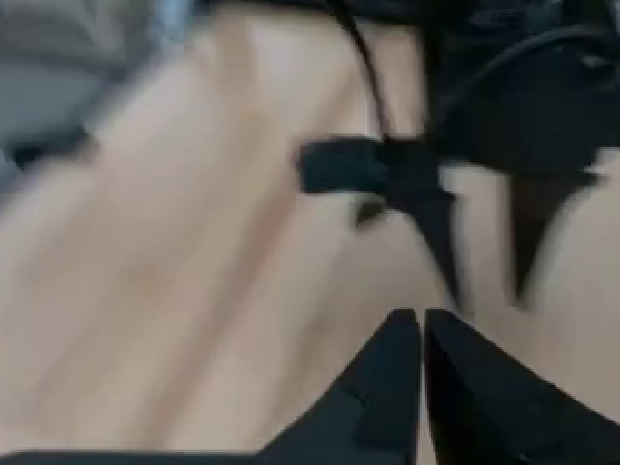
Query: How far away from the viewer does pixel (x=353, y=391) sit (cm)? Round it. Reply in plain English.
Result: Looking through the camera, pixel (x=353, y=391) is about 7 cm away.
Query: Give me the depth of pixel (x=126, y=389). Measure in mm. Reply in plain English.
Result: In this image, the depth of pixel (x=126, y=389) is roughly 296 mm.
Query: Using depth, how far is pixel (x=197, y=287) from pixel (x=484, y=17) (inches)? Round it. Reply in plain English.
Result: distance from pixel (x=197, y=287) to pixel (x=484, y=17) is roughly 8 in
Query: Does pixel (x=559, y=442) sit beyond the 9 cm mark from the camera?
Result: No
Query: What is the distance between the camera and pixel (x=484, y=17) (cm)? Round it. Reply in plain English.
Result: Relative to the camera, pixel (x=484, y=17) sits at a depth of 24 cm.
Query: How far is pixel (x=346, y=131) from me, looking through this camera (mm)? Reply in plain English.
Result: The camera sees pixel (x=346, y=131) at a depth of 444 mm.
